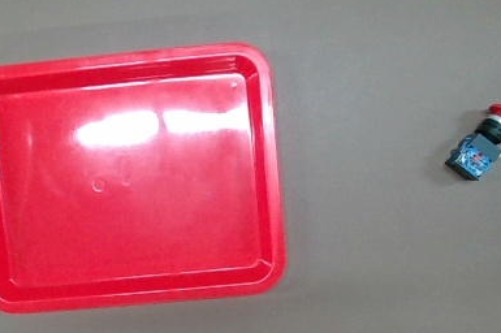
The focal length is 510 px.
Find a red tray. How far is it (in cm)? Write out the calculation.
Location: (117, 63)
Opposite edges: (110, 54), (133, 304)
Size in pixels = √((133 − 110)² + (304 − 54)²) = 251 px
True size ≈ 26.1 cm
Distance = focal length × true size ÷ size in pixels = 510 × 26.1 ÷ 251 = 53.0 cm
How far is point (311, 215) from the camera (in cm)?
55.8
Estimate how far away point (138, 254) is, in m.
0.562
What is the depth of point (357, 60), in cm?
54.3
